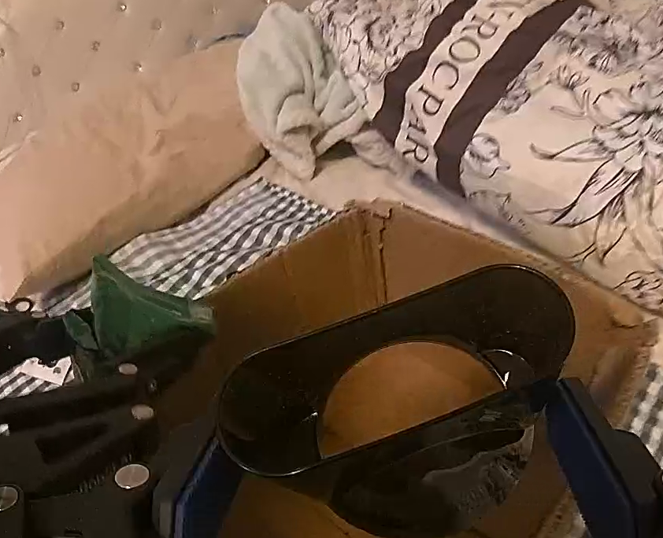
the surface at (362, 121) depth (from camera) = 63.5 centimetres
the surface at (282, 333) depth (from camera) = 34.3 centimetres
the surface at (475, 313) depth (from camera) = 11.9 centimetres
